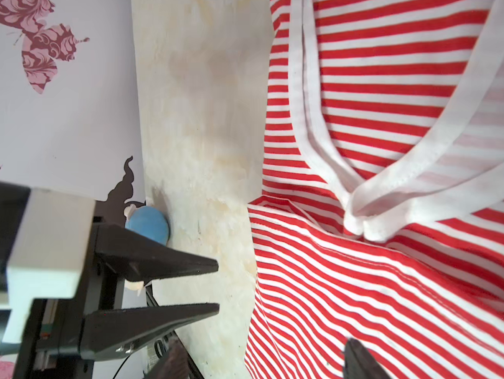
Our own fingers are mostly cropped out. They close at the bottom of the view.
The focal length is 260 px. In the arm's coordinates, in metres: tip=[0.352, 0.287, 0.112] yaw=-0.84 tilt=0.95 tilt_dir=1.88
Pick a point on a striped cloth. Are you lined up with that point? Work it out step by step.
Striped cloth: pixel (472, 261)
Going straight down, the gripper lands at: (392, 293)
Offset right in the image: about 0.035 m
Offset up in the image: about 0.025 m
Image right, in the arm's axes = (cos(yaw), sin(yaw)) = (cos(-0.84), sin(-0.84)) = (0.667, -0.745)
Image up, in the arm's axes = (-sin(yaw), cos(yaw)) = (0.745, 0.667)
Move = offset right * image right + offset up * image up = 0.035 * (0.667, -0.745) + 0.025 * (0.745, 0.667) = (0.042, -0.009) m
New position = tip + move = (0.352, 0.287) + (0.042, -0.009) = (0.394, 0.278) m
Length of the move = sqrt(0.042^2 + (-0.009)^2) = 0.043 m
Lined up (within 0.02 m)? 0.043 >= 0.02, so no
